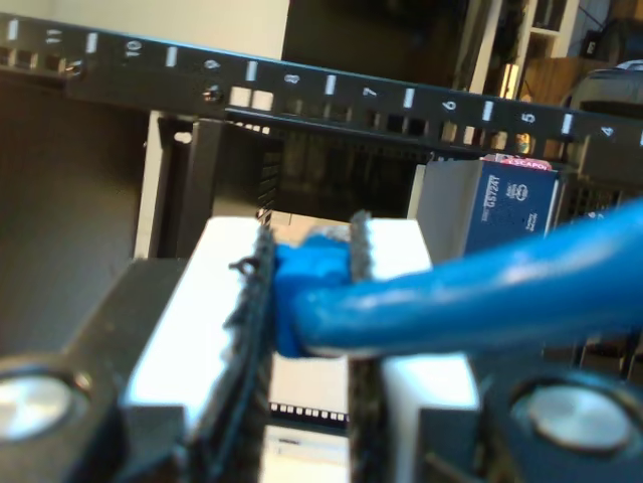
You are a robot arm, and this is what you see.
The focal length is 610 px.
Operator: depth of the point at (293, 129)
(Unit: centimeters)
Robot: About 35.3 cm
Operator: So how far away from us is the point at (468, 228) in this picture (centimeters)?
Robot: About 36.8 cm
Operator: How far does the point at (568, 204) lie from the point of view of this shot (centimeters)?
Robot: About 36.1 cm
Operator: distance camera the point at (426, 31)
(Unit: centimeters)
Robot: About 181.4 cm
Operator: What's the z-distance of the point at (622, 146) from the camera (centimeters)?
Robot: About 34.2 cm
